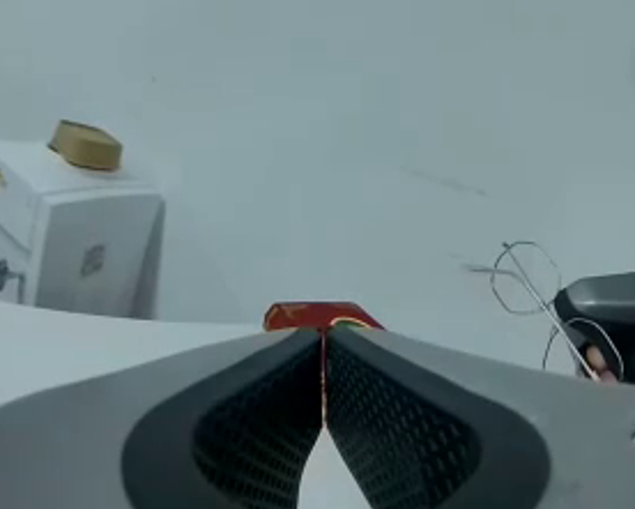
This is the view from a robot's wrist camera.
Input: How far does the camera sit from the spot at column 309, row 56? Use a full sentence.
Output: Looking through the camera, the spot at column 309, row 56 is about 59.0cm away.
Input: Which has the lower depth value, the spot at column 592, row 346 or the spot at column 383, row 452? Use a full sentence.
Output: Weighing the spot at column 592, row 346 against the spot at column 383, row 452 for camera distance, the nearer is the spot at column 383, row 452.
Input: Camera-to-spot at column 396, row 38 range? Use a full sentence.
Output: From the viewpoint of this photo, the spot at column 396, row 38 is 54.4cm away.
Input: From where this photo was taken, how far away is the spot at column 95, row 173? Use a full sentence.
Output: Along the camera's viewing axis, the spot at column 95, row 173 is 61.2cm out.
